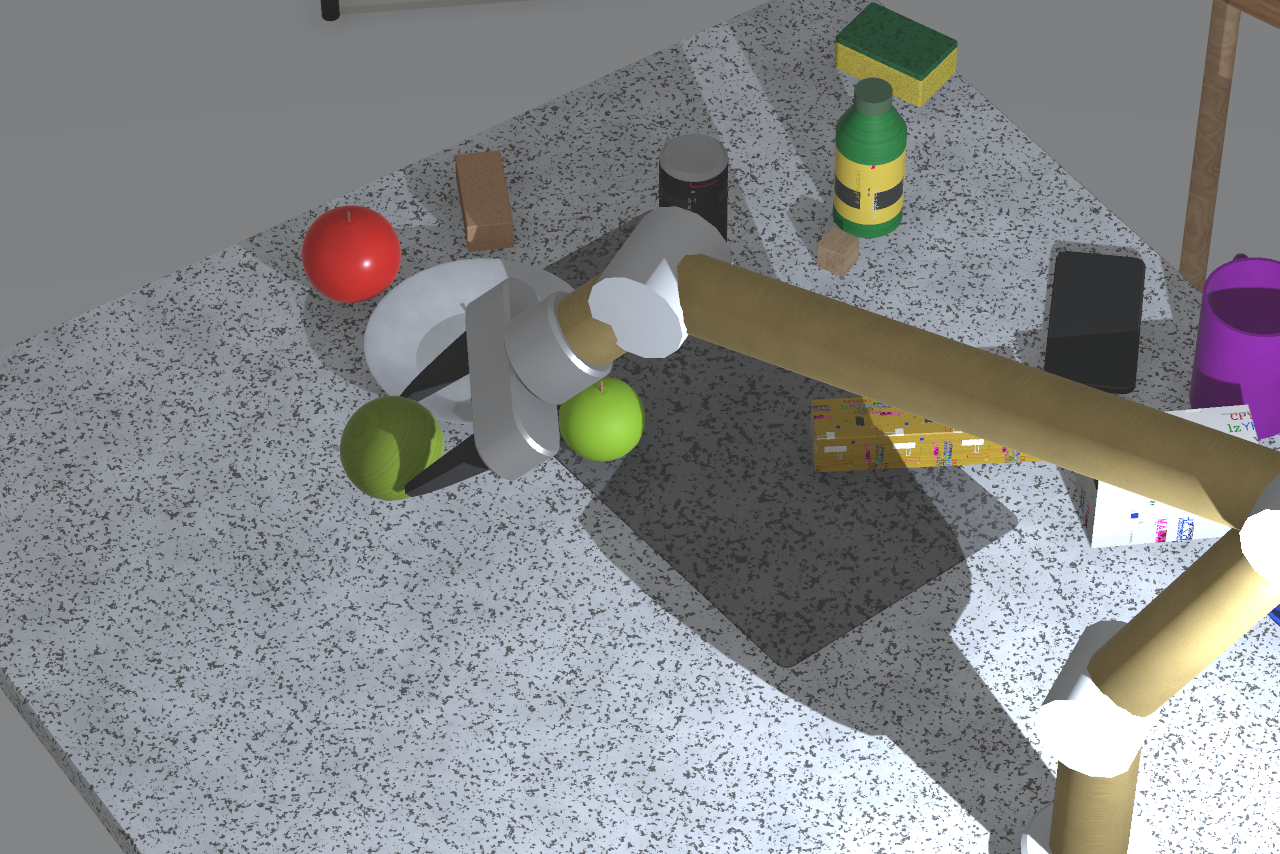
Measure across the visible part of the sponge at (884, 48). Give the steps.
Actual span ~ 9.6 cm
Endpoints: (843, 29), (948, 78)
Apparent span = sqrt((948 - 843)**2 + (78 - 29)**2) = 116 px
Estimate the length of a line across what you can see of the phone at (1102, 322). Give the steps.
Actual span ~ 7.1 cm
Endpoints: (1049, 317), (1140, 327)
Apparent span = sqrt((1140 - 1049)**2 + (327 - 317)**2) = 92 px
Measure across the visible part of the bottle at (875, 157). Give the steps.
Actual span ~ 5.5 cm
Endpoints: (835, 156), (905, 159)
Apparent span = sqrt((905 - 835)**2 + (159 - 156)**2) = 70 px
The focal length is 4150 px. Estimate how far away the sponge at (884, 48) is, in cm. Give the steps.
Distance from the camera = focal length * actual span / apparent span = 4150 * 9.6 / 116 = 343.4 cm
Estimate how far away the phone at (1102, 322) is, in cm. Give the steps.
Distance from the camera = focal length * actual span / apparent span = 4150 * 7.1 / 92 = 320.3 cm
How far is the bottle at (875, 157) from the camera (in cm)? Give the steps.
Distance from the camera = focal length * actual span / apparent span = 4150 * 5.5 / 70 = 326.1 cm
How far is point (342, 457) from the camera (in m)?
2.895
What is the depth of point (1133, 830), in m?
2.853
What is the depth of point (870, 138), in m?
3.239
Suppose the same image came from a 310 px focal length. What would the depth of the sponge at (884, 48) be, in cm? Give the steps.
Distance from the camera = focal length * actual span / apparent span = 310 * 9.6 / 116 = 25.7 cm
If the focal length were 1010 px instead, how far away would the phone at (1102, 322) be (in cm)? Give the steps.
Distance from the camera = focal length * actual span / apparent span = 1010 * 7.1 / 92 = 77.9 cm
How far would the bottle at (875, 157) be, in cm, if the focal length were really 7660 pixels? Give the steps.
Distance from the camera = focal length * actual span / apparent span = 7660 * 5.5 / 70 = 601.9 cm
